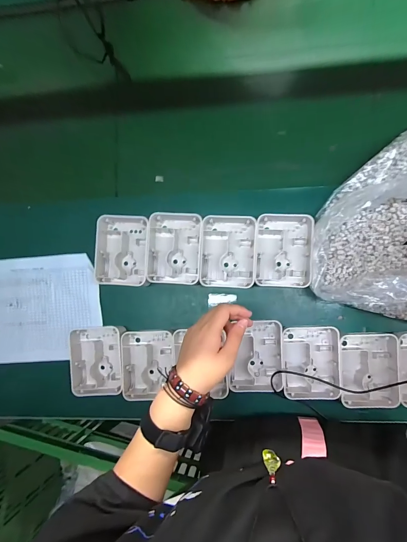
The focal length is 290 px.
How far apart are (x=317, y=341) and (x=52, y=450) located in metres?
0.705

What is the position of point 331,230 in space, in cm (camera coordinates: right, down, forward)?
(22.9, -6.9, 52.3)

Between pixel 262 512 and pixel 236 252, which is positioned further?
pixel 236 252

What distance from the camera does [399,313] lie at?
491mm

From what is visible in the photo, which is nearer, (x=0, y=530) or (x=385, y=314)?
(x=385, y=314)

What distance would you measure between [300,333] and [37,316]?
0.532 meters

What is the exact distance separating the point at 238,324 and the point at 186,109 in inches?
17.77

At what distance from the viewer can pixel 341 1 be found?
26.74 inches

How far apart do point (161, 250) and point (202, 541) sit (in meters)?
0.462

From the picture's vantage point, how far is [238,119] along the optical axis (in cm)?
60.0

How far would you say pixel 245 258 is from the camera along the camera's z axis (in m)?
0.562

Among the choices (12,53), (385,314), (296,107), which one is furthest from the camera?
(12,53)

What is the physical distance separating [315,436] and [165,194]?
1.684 feet

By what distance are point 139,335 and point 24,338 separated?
0.252 m

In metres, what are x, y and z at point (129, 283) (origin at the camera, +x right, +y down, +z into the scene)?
(-0.142, 0.028, 0.582)

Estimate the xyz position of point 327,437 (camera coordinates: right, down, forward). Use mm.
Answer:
(183, 247, 397)

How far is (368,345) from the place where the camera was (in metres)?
0.513

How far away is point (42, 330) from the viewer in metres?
0.618

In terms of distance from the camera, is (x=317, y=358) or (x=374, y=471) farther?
(x=317, y=358)

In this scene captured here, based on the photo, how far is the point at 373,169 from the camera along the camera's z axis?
51.7cm

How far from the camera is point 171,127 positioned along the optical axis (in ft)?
1.992

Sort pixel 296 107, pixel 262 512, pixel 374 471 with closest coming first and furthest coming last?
pixel 262 512 < pixel 374 471 < pixel 296 107

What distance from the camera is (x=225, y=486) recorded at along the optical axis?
24.2 centimetres
